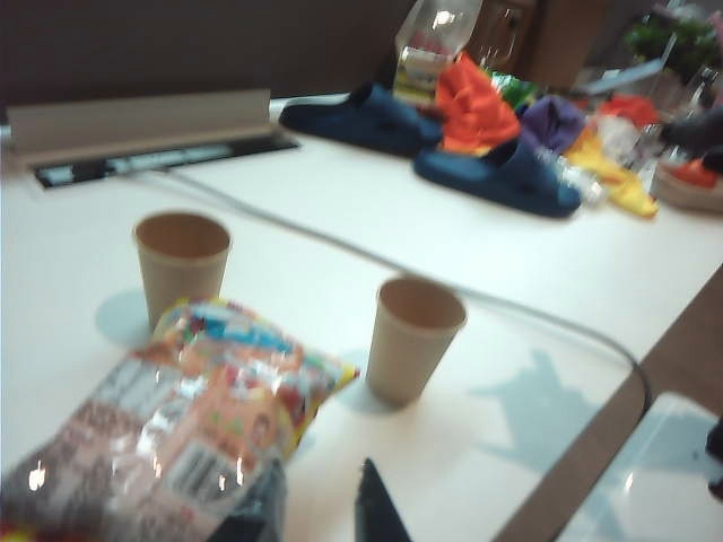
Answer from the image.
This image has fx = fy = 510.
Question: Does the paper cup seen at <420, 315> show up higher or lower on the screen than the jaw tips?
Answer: The paper cup seen at <420, 315> is higher in the picture.

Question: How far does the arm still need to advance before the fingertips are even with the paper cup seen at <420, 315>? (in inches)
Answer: Estimated 12.4 in.

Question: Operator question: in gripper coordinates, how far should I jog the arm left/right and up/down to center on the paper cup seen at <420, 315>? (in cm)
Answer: Move 5.0 cm right and 17.4 cm down.

